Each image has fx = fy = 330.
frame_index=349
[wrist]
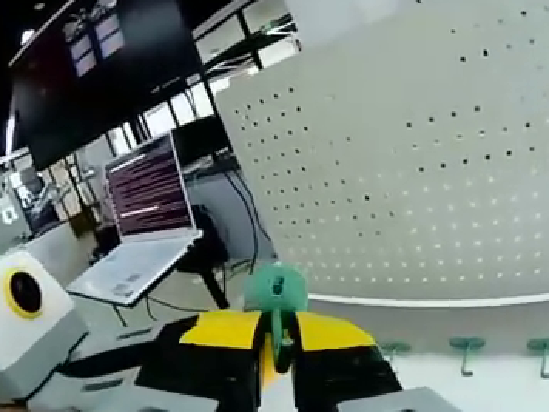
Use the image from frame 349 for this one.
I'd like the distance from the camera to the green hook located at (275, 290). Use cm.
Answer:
12.4
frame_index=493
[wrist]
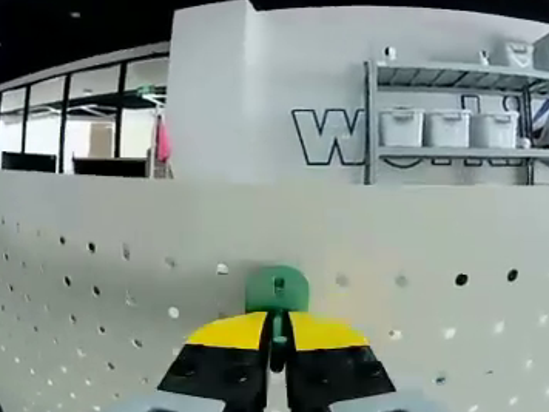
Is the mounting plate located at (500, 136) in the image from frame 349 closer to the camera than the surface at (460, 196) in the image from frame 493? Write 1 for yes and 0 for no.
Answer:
0
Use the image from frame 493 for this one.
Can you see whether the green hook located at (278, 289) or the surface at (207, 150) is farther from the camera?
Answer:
surface at (207, 150)
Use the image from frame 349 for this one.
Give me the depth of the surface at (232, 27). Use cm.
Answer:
387.9
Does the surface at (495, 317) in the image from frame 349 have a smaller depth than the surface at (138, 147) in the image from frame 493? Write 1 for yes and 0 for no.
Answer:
1
